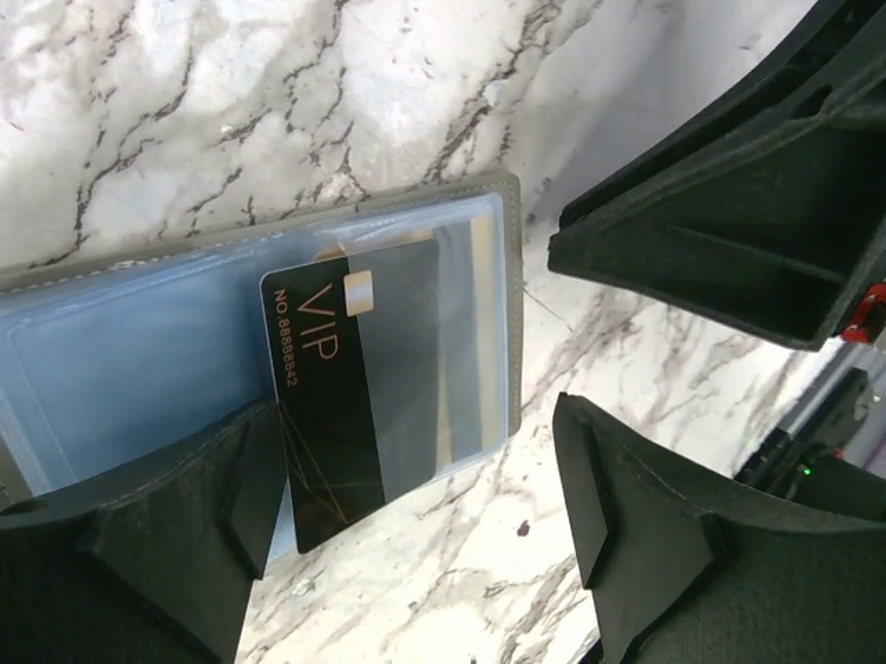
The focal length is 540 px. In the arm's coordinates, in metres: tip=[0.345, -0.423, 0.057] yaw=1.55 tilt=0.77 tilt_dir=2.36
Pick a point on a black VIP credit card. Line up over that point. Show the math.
Black VIP credit card: at (377, 293)
Spot straight below the gripper: (391, 384)
Offset right in the image: about -0.004 m
Offset up in the image: about 0.028 m
Image right, in the arm's axes = (cos(yaw), sin(yaw)) = (cos(1.55), sin(1.55)) = (0.021, 1.000)
Image up, in the arm's axes = (-sin(yaw), cos(yaw)) = (-1.000, 0.021)
Move = offset right * image right + offset up * image up = -0.004 * (0.021, 1.000) + 0.028 * (-1.000, 0.021) = (-0.028, -0.003) m
Goal = tip + move = (0.345, -0.423) + (-0.028, -0.003) = (0.317, -0.426) m
Length of the move = sqrt((-0.028)^2 + (-0.003)^2) = 0.028 m
Lined up before the move (within 0.02 m)? 0.028 >= 0.02, so no
